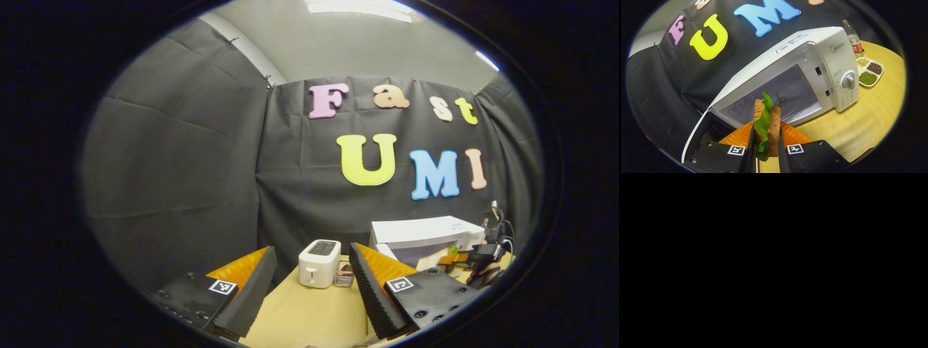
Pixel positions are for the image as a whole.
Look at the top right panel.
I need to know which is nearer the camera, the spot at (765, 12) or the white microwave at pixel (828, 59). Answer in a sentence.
The white microwave at pixel (828, 59) is closer to the camera.
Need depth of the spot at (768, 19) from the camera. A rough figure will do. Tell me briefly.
406 mm, roughly.
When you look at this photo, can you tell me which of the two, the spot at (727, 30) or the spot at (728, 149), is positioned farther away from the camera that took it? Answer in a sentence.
My answer is the spot at (727, 30).
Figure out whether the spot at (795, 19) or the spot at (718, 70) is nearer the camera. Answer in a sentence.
The spot at (795, 19) is closer.
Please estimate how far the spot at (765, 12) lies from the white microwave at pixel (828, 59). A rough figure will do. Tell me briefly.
Roughly 510 mm.
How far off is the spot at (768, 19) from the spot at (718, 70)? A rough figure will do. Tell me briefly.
Around 484 mm.
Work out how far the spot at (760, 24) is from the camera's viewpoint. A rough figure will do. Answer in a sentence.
I'd estimate 420 mm.
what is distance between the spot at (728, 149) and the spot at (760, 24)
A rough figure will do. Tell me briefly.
About 583 mm, straight-line.
